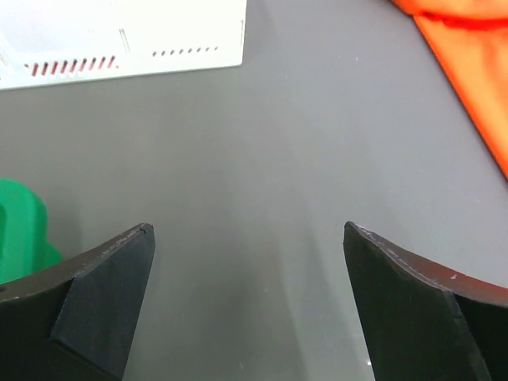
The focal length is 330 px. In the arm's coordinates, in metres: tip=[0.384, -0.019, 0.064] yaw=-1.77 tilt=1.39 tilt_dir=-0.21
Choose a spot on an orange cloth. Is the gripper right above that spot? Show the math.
Orange cloth: pixel (462, 22)
Spot straight below the gripper: (242, 262)
Error right in the picture ≈ 0.191 m
Error up in the picture ≈ 0.213 m
Picture right, in the arm's axes = (cos(yaw), sin(yaw)) = (cos(-1.77), sin(-1.77)) = (-0.198, -0.980)
Picture up, in the arm's axes = (-sin(yaw), cos(yaw)) = (0.980, -0.198)
Move = error right · picture right + error up · picture up = 0.191 · (-0.198, -0.980) + 0.213 · (0.980, -0.198) = (0.171, -0.229) m
Goal = tip + move = (0.384, -0.019) + (0.171, -0.229) = (0.555, -0.248) m
Distance to move = √(0.171² + (-0.229)²) = 0.286 m
Lined up (within 0.02 m)? 0.286 ≥ 0.02, so no
